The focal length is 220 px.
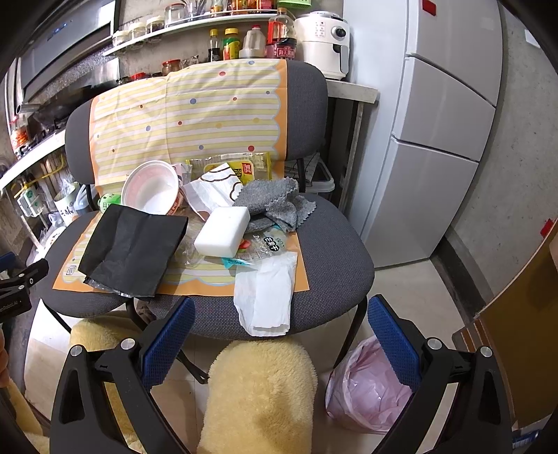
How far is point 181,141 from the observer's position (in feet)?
1.457

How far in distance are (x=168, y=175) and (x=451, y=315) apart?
1.233m

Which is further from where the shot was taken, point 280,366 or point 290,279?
point 290,279

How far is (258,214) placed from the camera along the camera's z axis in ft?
1.536

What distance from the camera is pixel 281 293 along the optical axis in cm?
30.6

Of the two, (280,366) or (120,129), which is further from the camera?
(120,129)

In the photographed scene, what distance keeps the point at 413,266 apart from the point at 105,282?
3.924 ft

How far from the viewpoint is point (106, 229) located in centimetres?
31.9

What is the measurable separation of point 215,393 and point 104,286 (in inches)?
10.33

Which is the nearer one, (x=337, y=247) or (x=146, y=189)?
(x=337, y=247)

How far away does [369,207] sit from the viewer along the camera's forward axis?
73.0 cm

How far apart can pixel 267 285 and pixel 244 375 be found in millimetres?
143

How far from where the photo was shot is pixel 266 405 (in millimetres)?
226

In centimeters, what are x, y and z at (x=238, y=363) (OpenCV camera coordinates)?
(-6.4, 18.5, 27.6)

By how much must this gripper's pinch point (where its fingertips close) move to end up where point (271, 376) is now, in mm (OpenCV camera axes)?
(-14, 157, 128)

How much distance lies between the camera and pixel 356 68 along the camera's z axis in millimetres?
605

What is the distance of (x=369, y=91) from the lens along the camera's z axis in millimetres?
506

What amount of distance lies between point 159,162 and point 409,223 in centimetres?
85.8

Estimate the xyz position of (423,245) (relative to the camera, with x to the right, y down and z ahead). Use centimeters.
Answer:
(68.5, 3.3, 86.9)

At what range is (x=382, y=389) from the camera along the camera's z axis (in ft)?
1.440

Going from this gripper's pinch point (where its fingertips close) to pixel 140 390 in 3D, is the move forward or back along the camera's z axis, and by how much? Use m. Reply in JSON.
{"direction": "back", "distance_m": 0.088}

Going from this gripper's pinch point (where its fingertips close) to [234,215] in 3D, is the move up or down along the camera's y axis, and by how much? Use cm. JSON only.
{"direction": "up", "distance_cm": 7.7}

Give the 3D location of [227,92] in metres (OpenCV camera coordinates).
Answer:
(-0.126, -0.345, 0.413)

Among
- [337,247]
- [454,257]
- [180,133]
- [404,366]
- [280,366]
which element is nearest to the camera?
[404,366]

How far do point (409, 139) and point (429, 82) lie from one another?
0.196 metres

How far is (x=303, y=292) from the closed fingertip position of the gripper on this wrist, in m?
0.207

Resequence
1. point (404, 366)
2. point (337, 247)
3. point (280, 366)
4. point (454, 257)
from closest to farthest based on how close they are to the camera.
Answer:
point (404, 366) → point (280, 366) → point (337, 247) → point (454, 257)
